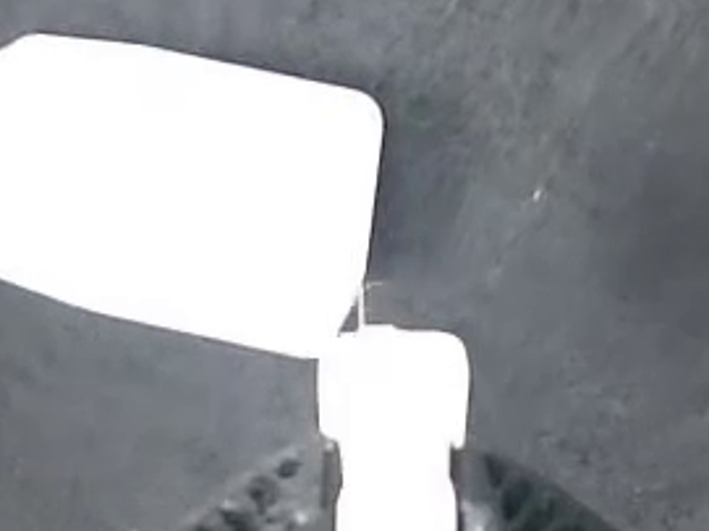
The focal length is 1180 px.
Q: Camera-wise, the spot at (x=218, y=252) or the spot at (x=226, y=461), which is closer? Tell me briefly.
A: The spot at (x=218, y=252) is closer to the camera.
Q: The white outlet socket at pixel (x=166, y=192) — depth? Tell me briefly.
A: It's 14.7cm away.
Q: The spot at (x=652, y=354) is how far from the camera? Tell me briefly.
A: About 16.8cm.
Q: Compute the depth of the spot at (x=610, y=126) in camera coordinates. Tell me briefly.
A: 15.2cm from the camera.
Q: What's the camera's distance to the spot at (x=537, y=333)? Tell me briefly.
A: It's about 16.9cm away.
Q: Find the depth of the spot at (x=663, y=409). Tell me briefly.
A: Estimated at 17.2cm.
